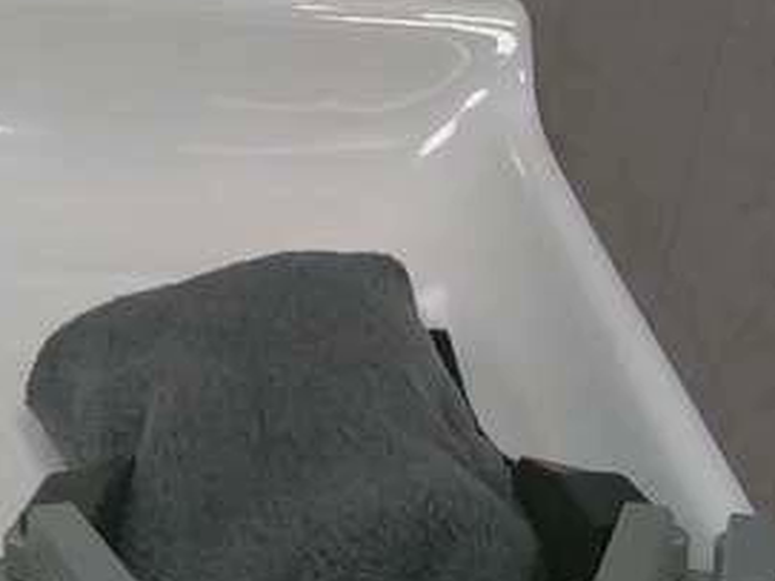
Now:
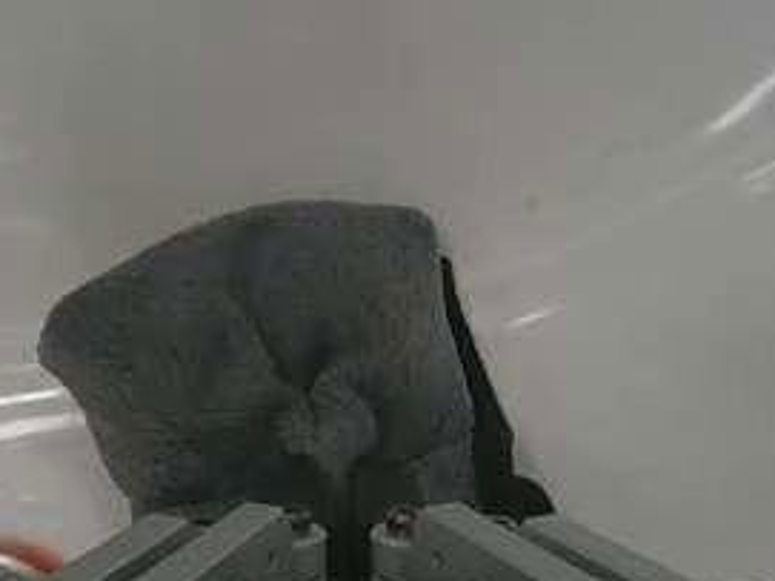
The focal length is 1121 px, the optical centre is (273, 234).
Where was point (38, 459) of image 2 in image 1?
out of view
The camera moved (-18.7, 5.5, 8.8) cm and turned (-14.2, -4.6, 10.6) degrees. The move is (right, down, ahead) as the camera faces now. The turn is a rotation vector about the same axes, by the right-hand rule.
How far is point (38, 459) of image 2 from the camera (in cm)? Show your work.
Match in image 1: out of view, so can't triangulate
Depth by eye ≈ 27.0 cm
